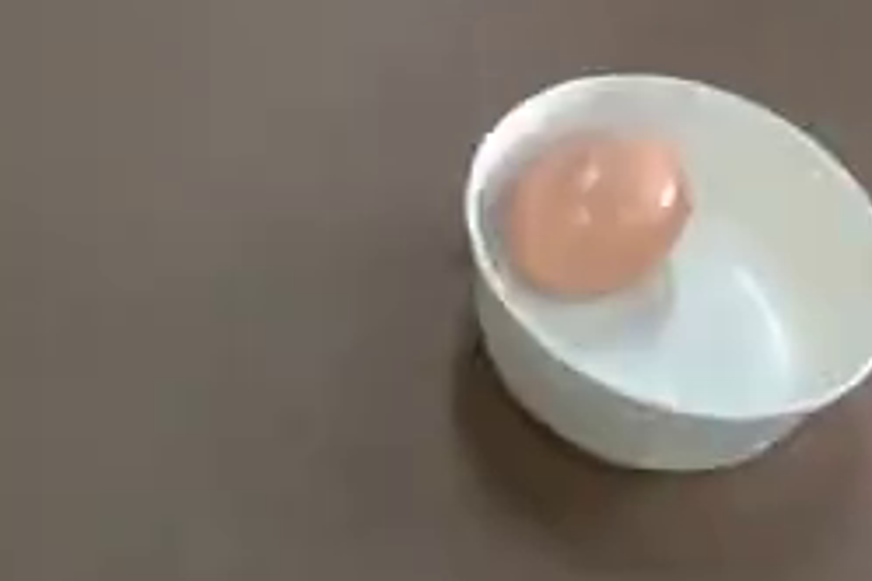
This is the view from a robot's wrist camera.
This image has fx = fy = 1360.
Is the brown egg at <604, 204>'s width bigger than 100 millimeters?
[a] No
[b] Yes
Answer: [a] No
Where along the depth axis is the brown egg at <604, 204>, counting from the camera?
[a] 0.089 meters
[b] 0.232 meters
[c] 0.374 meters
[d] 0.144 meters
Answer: [c] 0.374 meters
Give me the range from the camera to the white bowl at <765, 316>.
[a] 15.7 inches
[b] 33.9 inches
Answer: [a] 15.7 inches
